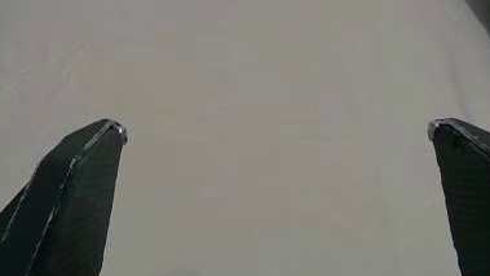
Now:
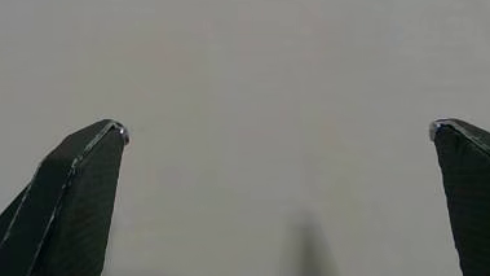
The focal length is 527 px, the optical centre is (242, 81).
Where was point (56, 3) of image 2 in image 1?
hidden
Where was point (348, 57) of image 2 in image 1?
[269, 267]
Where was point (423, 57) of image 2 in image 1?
[320, 273]
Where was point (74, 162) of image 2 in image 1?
on the gripper
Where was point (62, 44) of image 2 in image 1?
hidden
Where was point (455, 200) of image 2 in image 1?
on the gripper
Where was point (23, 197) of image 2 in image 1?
on the gripper
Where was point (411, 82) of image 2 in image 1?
out of view
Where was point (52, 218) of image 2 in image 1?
on the gripper
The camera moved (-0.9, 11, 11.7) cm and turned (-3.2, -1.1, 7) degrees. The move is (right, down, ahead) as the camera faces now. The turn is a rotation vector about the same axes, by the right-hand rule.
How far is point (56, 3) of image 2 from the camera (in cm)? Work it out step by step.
Same point in image 1: hidden, so can't triangulate
Depth ~ 26.9 cm
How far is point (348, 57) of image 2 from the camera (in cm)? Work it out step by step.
Same point in image 1: (269, 267)
Lens distortion: small
Corrected for the turn = (269, 267) rotated by (3.2, 1.1, -7) degrees = (299, 230)
Disparity in y = 230 - 57 = 173 px
Pixels from centre = 230 - 81 = 149 px
Depth = (focal length * move down - pixels from centre * move ahead) / disparity = (527 * 11 - 149 * 11.7) / 173 = (5797 - 1743.3) / 173 = 4053.7 / 173 = 23.4 cm
